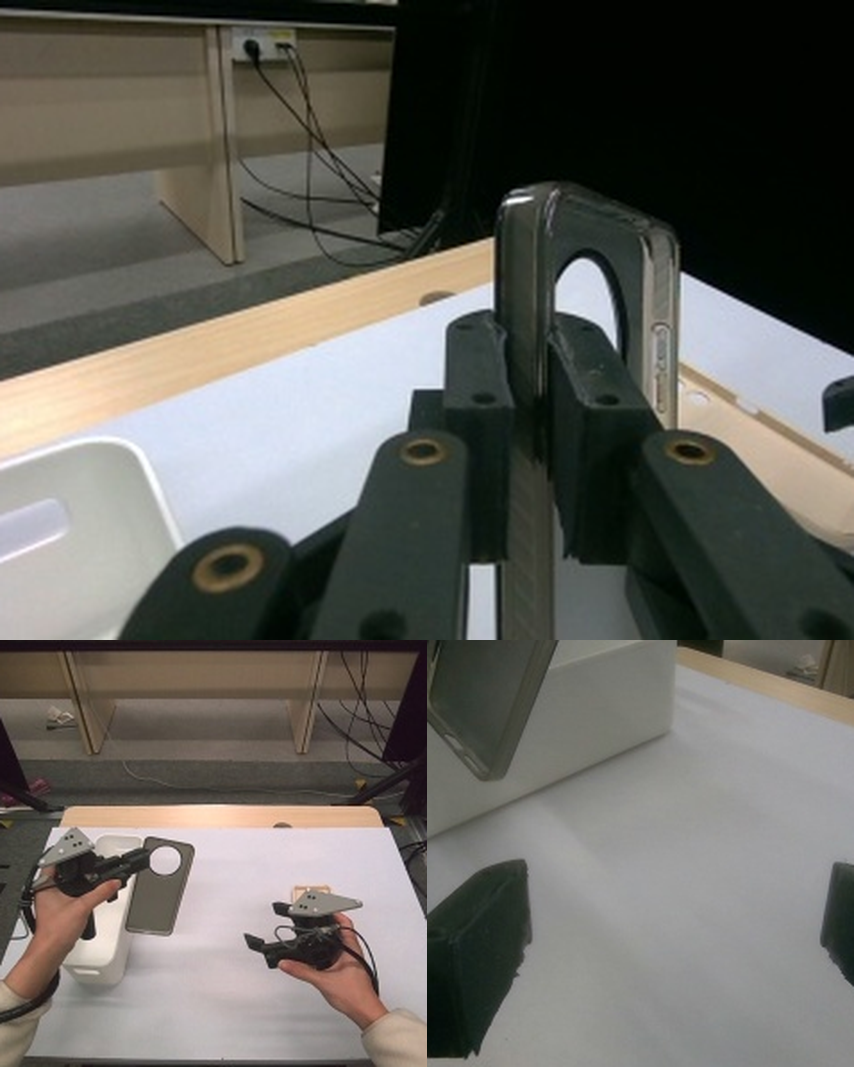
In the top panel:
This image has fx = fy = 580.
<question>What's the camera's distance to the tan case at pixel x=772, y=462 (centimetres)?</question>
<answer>About 37.6 centimetres</answer>
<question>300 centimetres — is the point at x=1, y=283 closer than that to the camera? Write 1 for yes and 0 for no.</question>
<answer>1</answer>
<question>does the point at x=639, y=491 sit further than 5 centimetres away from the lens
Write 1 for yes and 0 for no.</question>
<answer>1</answer>
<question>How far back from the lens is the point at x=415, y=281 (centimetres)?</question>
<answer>About 57.7 centimetres</answer>
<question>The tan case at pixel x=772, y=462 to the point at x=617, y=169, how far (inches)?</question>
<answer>About 38.8 inches</answer>
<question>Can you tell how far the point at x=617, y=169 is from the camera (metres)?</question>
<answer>About 1.242 metres</answer>
